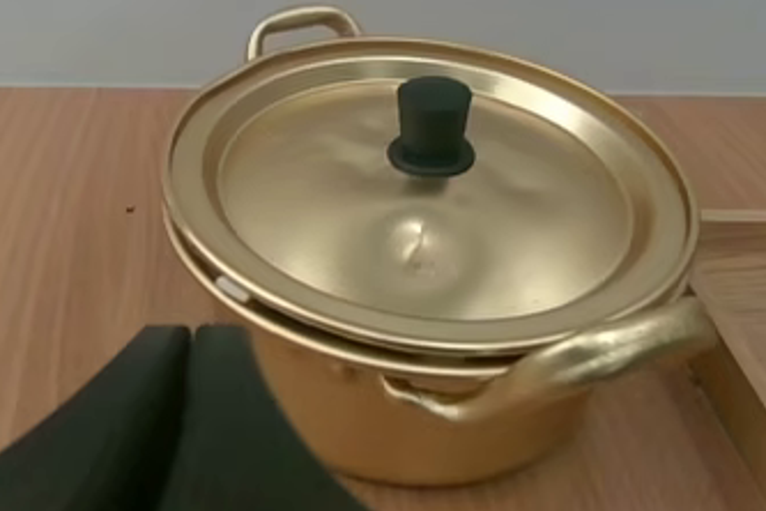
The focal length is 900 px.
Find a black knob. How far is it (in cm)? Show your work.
Pixel: (431, 123)
Opposite edges: (431, 77), (431, 178)
Span in pixels = 178 − 77 = 101 px
Actual span ≈ 3.2 cm
Distance from the camera = focal length × actual span / span in pixels = 900 × 3.2 / 101 = 28.5 cm
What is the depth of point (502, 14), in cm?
48.6
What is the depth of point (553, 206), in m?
0.280
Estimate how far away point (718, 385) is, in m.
0.303
